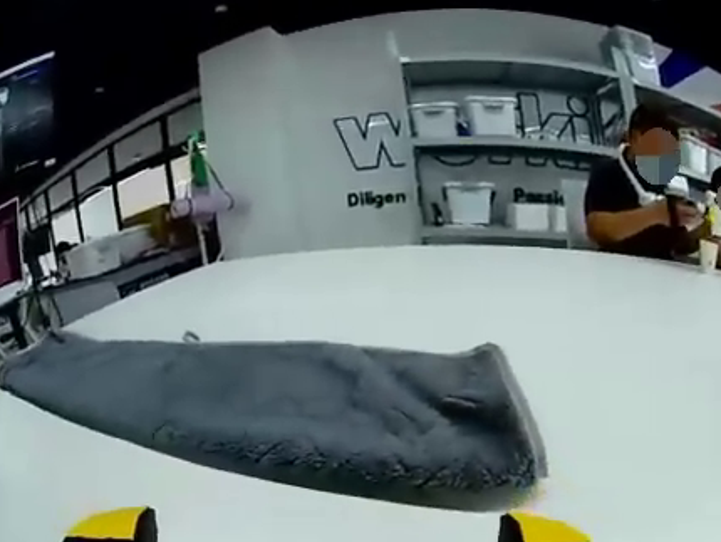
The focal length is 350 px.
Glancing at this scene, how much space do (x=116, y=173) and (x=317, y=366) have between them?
479.0cm

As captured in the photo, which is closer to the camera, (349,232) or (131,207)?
(349,232)

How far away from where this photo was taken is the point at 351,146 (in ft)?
8.948

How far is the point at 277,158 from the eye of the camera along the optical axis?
2754 millimetres

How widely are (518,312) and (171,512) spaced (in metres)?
0.438

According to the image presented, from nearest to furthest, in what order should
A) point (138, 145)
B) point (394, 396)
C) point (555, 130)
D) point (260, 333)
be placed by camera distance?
1. point (394, 396)
2. point (260, 333)
3. point (555, 130)
4. point (138, 145)

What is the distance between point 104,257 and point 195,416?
2392mm

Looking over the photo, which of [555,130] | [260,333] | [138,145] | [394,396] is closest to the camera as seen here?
[394,396]

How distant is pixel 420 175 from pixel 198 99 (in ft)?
8.215

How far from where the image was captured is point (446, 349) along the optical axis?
34.1 centimetres

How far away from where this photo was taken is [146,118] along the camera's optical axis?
10.880ft

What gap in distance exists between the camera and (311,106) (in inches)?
105.40

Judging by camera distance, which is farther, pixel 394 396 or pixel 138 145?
pixel 138 145

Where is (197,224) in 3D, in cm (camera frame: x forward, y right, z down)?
(250.6, -122.9, -40.6)

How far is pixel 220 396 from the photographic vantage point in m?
0.255

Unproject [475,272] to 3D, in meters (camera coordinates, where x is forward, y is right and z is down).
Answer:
(0.681, 0.228, -0.003)

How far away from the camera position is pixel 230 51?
2.542 m

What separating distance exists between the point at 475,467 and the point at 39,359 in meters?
0.613

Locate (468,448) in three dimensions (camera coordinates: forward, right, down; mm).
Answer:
(169, 61, 93)

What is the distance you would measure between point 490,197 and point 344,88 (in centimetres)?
143.0

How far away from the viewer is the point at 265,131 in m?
2.715

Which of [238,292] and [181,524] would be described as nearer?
[181,524]

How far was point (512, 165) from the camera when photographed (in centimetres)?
247.8
